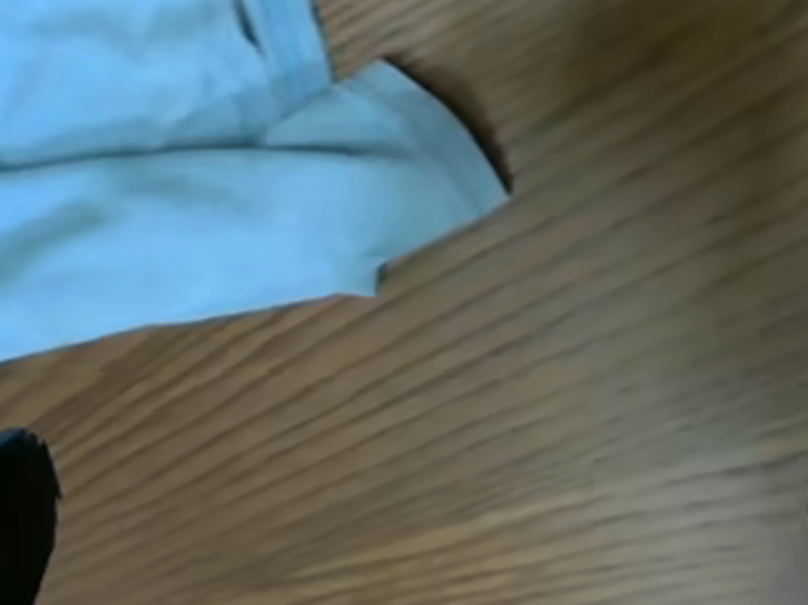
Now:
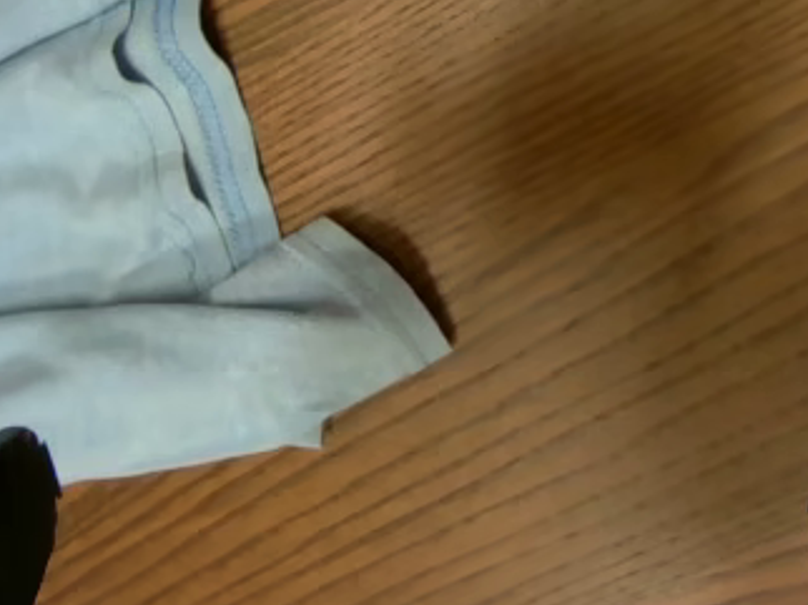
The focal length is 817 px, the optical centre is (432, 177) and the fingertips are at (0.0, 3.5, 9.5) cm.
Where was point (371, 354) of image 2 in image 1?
[426, 199]
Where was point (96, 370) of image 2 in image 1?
[152, 216]
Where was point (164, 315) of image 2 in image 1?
[218, 159]
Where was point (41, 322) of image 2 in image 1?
[97, 169]
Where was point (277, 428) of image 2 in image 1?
[331, 275]
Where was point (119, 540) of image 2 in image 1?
[181, 384]
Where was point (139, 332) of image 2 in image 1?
[193, 177]
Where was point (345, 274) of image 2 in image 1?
[400, 116]
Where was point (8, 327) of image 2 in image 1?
[65, 174]
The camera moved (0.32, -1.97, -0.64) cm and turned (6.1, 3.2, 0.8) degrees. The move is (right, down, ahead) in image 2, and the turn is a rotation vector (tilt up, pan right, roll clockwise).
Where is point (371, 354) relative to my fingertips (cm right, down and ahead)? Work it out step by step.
In image 1: (426, 199)
Lens distortion: small
Corrected for the turn = (426, 199) rotated by (-6.1, -3.2, -0.8) degrees = (381, 287)
Disparity in y = 287 - 354 = -67 px
Pixels from centre = 287 - 177 = 110 px
Depth = (focal length * move down - pixels from centre * move ahead) / disparity = (817 * (-1.97) - 110 * (-0.64)) / (-67) = (-1609.49 - (-70.4)) / (-67) = -1539.09 / (-67) = 23.0 cm
Right of the camera = (x - centre x) * depth / focal length = (371 - 432) * 23.0 / 817 = -1.7 cm
Down from the camera = (y - centre y) * depth / focal length = (354 - 177) * 23.0 / 817 = 5.0 cm
Offset = (right, down, depth) - fingertips = (-1.7, 5.0, 23.0) - (0.0, 3.5, 9.5) = (-1.7, 1.5, 13.5) cm
If I closed now, would that point be between the fingertips? no
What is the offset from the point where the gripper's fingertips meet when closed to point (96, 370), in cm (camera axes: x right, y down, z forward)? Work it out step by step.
In image 1: (152, 216)
Lens distortion: small
Corrected for the turn = (152, 216) rotated by (-6.1, -3.2, -0.8) degrees = (98, 310)
Disparity in y = 310 - 370 = -60 px
Pixels from centre = 310 - 177 = 133 px
Depth = (focal length * move down - pixels from centre * move ahead) / disparity = (817 * (-1.97) - 133 * (-0.64)) / (-60) = (-1609.49 - (-85.12)) / (-60) = -1524.37 / (-60) = 25.4 cm
Right of the camera = (x - centre x) * depth / focal length = (96 - 432) * 25.4 / 817 = -10.4 cm
Down from the camera = (y - centre y) * depth / focal length = (370 - 177) * 25.4 / 817 = 6.0 cm
Offset = (right, down, depth) - fingertips = (-10.4, 6.0, 25.4) - (0.0, 3.5, 9.5) = (-10.4, 2.5, 15.9) cm
If I closed now, would that point be between the fingertips? no
